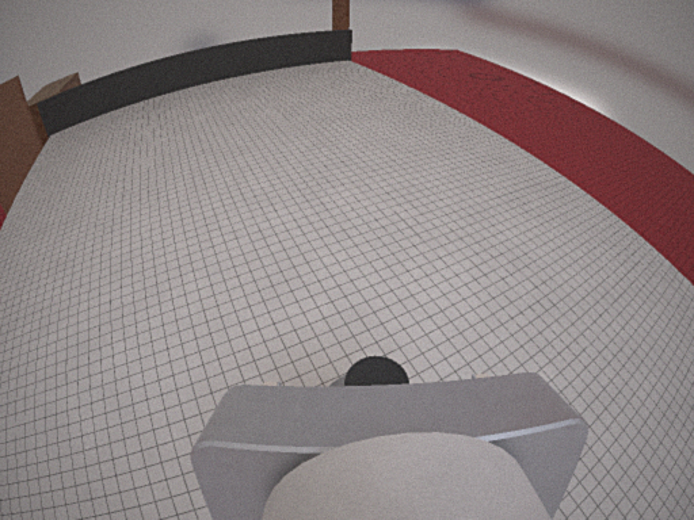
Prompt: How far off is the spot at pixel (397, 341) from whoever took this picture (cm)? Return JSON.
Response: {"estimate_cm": 34.8}

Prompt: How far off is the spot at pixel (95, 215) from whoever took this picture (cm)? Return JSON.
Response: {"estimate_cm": 49.6}

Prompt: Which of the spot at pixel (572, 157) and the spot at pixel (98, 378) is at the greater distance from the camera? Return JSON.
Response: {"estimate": "spot at pixel (572, 157)"}

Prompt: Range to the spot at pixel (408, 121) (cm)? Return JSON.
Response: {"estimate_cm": 75.2}

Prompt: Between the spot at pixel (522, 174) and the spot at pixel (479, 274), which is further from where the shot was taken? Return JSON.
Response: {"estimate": "spot at pixel (522, 174)"}

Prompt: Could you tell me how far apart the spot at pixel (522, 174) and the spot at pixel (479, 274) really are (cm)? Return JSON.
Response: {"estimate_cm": 31.3}

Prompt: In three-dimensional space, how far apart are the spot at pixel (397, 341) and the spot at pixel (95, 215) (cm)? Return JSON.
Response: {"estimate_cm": 53.0}

